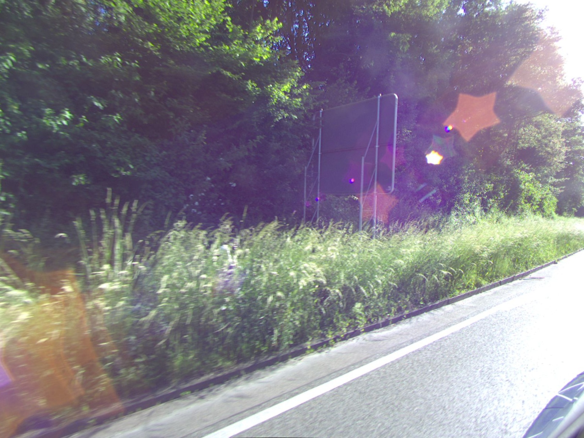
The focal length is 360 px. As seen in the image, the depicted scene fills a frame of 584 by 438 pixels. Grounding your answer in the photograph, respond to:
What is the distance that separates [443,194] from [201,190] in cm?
1359

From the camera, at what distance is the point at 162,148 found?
7337mm

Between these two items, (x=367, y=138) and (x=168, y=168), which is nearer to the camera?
(x=168, y=168)

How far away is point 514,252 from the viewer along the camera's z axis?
10.7 metres

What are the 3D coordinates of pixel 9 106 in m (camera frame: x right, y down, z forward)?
(-4.27, -1.64, 5.29)

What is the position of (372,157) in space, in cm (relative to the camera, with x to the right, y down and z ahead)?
(183, -136, 837)

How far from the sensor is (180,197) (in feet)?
22.8

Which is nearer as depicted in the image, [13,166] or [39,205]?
[13,166]

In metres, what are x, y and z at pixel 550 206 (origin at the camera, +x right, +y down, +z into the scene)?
(22.92, -1.05, 33.22)

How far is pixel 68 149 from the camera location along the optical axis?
19.0ft

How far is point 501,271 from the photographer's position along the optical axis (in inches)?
355

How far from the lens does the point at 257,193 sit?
8625 mm

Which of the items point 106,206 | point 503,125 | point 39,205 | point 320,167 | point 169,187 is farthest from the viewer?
point 503,125

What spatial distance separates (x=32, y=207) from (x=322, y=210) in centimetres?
711

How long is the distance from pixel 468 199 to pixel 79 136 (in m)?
16.8

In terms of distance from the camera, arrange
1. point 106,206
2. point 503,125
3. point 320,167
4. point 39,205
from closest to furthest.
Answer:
point 39,205 → point 106,206 → point 320,167 → point 503,125

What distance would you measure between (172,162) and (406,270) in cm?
493

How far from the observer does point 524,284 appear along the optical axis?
28.0ft

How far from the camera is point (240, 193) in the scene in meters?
9.42

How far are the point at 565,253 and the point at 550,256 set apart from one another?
2.45 metres

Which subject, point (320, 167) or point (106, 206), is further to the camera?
point (320, 167)

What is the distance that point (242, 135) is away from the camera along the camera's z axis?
8652mm

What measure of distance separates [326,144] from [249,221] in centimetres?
313
